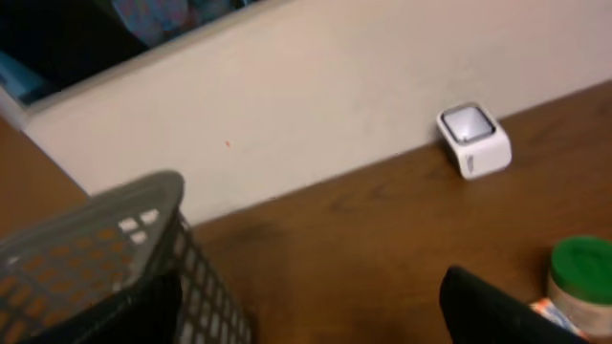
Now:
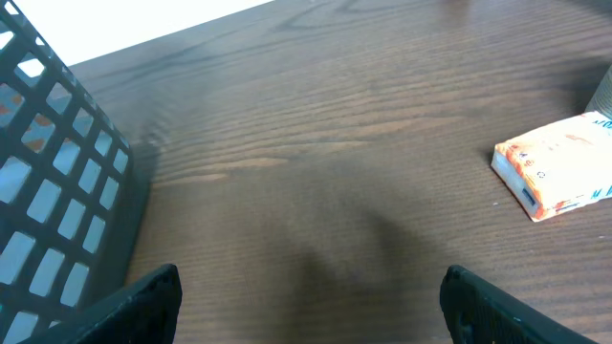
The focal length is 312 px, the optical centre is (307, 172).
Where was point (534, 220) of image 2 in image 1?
out of view
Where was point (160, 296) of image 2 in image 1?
on the gripper
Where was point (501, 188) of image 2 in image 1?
out of view
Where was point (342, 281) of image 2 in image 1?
out of view
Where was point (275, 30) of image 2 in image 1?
[327, 210]
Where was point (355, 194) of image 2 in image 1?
out of view
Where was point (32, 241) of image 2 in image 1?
out of view
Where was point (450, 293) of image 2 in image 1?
on the gripper
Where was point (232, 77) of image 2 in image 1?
[302, 252]
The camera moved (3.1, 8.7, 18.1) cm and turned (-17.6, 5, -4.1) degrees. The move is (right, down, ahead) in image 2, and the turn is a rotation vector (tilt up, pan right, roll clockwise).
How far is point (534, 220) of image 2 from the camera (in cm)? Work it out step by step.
Same point in image 1: out of view, so can't triangulate
Depth ≈ 20.1 cm
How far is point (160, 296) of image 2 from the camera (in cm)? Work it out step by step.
Same point in image 1: it moves with the camera, so can't triangulate
Depth ≈ 8.7 cm
